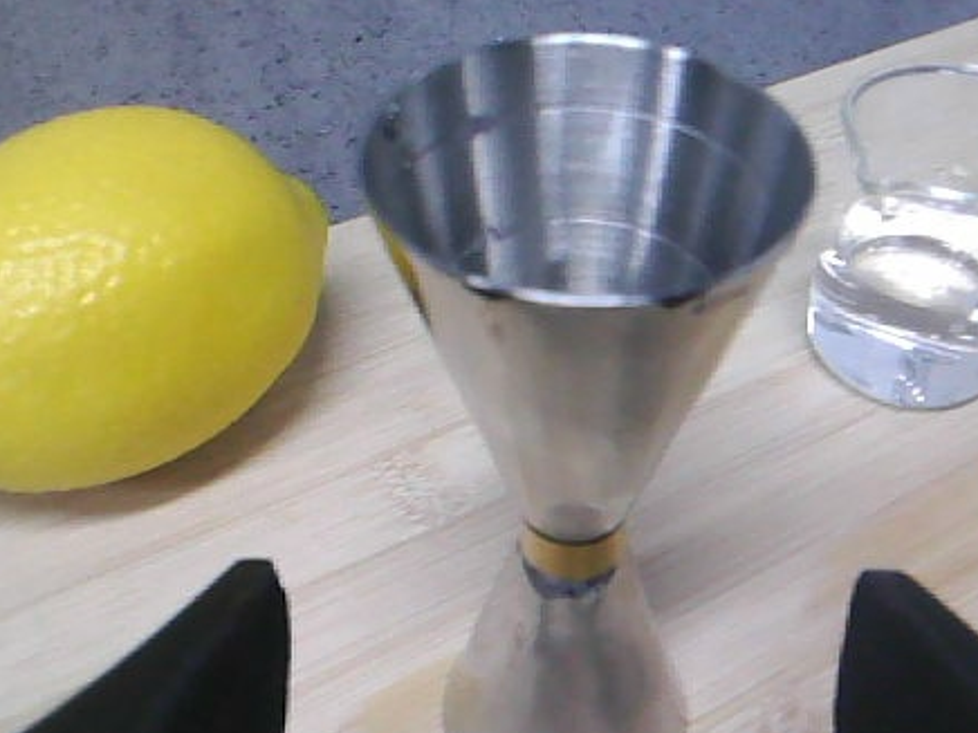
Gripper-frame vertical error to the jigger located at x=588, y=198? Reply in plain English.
The up/down move of the end effector in its own frame that lines it up with the jigger located at x=588, y=198 is 3.9 centimeters up.
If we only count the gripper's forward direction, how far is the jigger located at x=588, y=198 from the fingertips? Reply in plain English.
Only counting the approach direction, the jigger located at x=588, y=198 is forward of the fingertip plane by 3.5 centimeters.
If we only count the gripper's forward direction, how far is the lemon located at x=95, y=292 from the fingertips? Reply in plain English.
Only counting the approach direction, the lemon located at x=95, y=292 is forward of the fingertip plane by 7.9 centimeters.
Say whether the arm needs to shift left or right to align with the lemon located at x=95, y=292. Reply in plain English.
With respect to the fingers, the lemon located at x=95, y=292 is located on the left.
